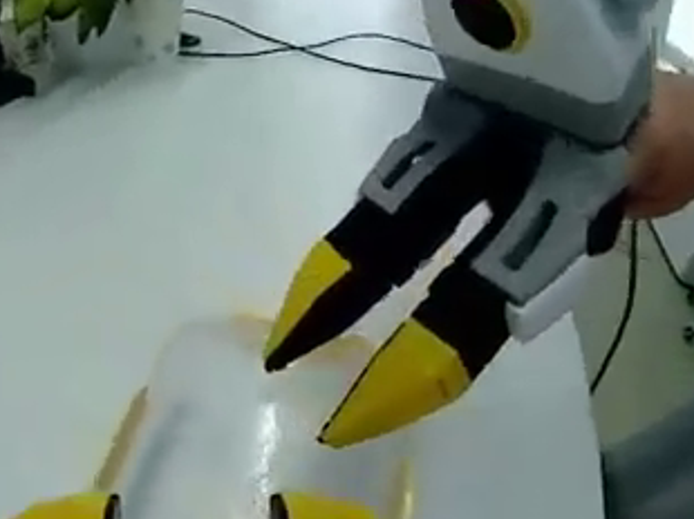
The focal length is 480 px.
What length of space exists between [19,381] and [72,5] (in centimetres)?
43.3

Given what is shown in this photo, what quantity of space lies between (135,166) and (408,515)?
353 millimetres

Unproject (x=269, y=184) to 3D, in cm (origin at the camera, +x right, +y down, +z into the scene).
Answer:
(-6.6, -6.5, 40.4)

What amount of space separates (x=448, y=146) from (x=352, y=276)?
6.0cm

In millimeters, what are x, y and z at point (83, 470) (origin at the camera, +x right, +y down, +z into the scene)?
(-124, 107, 191)

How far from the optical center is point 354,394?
5.43 inches

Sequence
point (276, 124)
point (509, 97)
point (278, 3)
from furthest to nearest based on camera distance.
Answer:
point (278, 3)
point (276, 124)
point (509, 97)

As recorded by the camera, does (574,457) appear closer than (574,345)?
Yes

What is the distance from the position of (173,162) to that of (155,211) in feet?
0.25

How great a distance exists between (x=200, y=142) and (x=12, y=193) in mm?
187

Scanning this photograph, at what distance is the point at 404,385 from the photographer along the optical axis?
0.13 meters

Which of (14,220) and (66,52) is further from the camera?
(66,52)

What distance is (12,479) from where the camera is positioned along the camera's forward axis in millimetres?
173

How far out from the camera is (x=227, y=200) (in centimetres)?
37.7

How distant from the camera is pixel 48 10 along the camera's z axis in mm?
401

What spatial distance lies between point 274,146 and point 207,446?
0.31 m

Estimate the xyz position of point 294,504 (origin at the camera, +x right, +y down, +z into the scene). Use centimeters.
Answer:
(-0.9, 5.5, 9.8)

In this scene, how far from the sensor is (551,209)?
0.14m

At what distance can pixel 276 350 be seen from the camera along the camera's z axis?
0.17m

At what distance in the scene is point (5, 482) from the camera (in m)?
0.17

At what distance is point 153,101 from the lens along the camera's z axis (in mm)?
491

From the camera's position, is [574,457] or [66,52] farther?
[66,52]

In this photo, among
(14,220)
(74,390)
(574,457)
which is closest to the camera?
(74,390)
